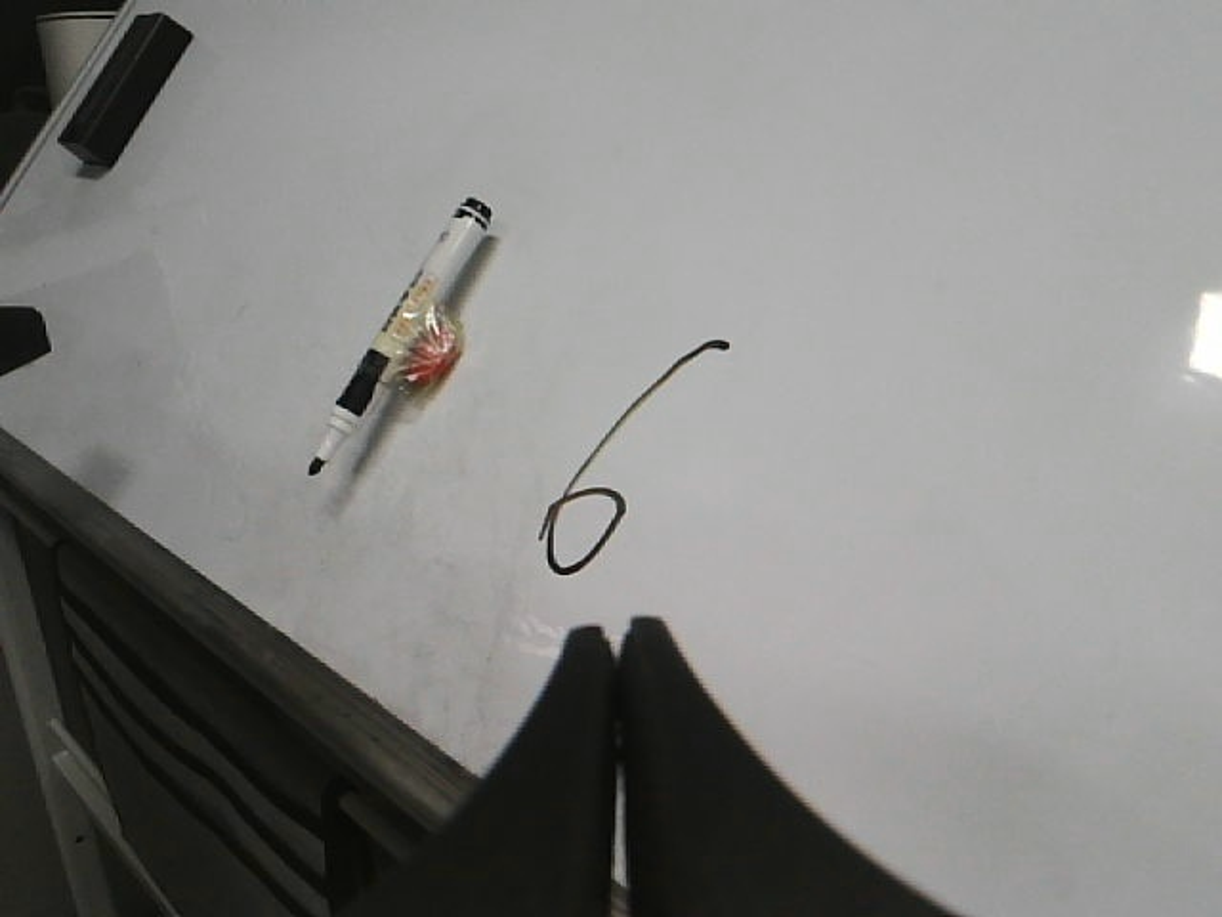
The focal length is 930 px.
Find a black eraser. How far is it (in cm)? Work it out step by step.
Position in the image: (126, 86)
Edge pixels: (99, 74), (150, 105)
Size in pixels = √((150 - 99)² + (105 - 74)²) = 60 px
Physical size ≈ 4.8 cm
Depth = focal length · physical size / size in pixels = 930 · 4.8 / 60 = 74.4 cm
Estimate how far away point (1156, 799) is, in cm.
21.4
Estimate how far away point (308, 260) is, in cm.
51.1
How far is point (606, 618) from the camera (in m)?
0.313
